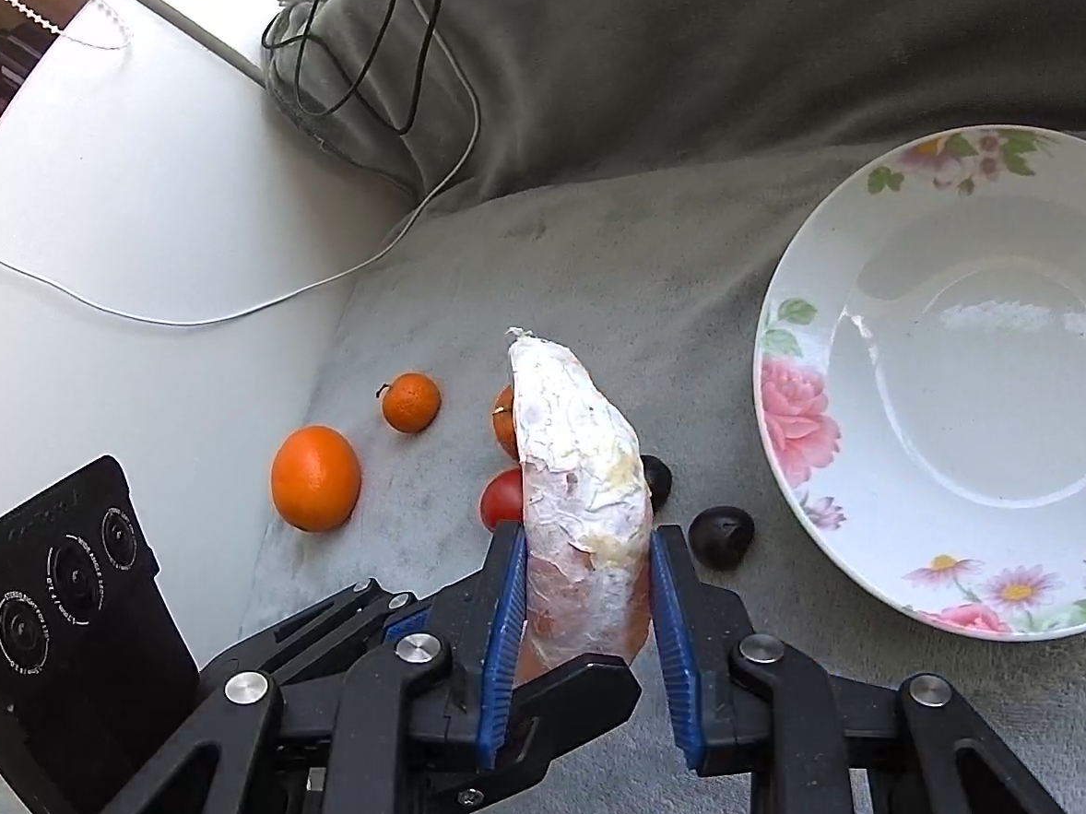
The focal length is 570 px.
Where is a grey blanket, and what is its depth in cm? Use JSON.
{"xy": [681, 16], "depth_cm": 22.7}
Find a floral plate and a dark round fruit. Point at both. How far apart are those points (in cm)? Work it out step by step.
Floral plate: at (1004, 378), depth ≈ 15.5 cm
Dark round fruit: at (723, 532), depth ≈ 18.7 cm
Offset in the image plane ≈ 10.9 cm
Depth offset = 18.7 − 15.5 = 3.2 cm
Straight-line distance = √(offset in the image plane² + depth offset²) = √(10.9² + 3.2²) = 11.4 cm
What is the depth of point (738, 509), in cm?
19.3
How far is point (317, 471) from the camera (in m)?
0.34
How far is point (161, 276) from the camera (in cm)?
35.8
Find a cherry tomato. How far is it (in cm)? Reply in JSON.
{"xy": [502, 499], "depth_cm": 24.5}
